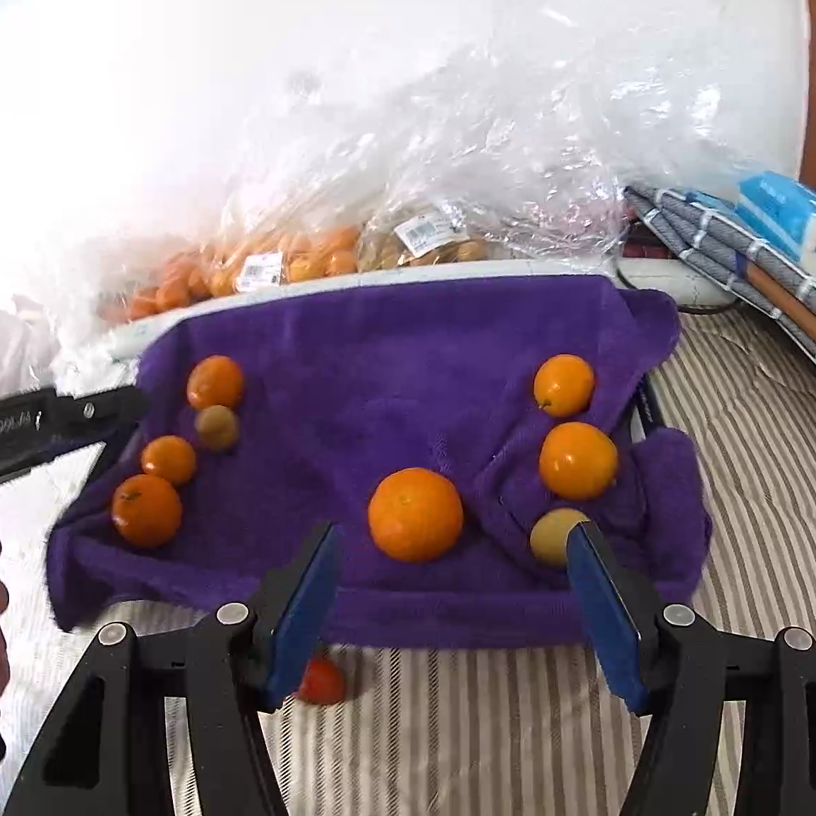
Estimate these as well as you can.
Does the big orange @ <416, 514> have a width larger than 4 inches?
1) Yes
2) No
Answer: 2
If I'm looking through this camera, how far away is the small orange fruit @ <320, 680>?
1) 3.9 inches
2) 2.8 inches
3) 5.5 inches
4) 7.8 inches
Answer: 3
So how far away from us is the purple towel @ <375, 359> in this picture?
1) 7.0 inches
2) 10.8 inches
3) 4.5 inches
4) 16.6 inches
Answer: 2
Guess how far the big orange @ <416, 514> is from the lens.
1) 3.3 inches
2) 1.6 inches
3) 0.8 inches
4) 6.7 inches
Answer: 4
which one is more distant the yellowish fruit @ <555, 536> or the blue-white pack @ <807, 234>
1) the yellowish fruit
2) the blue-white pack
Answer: 2
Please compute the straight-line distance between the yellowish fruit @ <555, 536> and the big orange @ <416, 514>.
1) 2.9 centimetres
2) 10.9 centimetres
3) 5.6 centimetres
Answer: 3
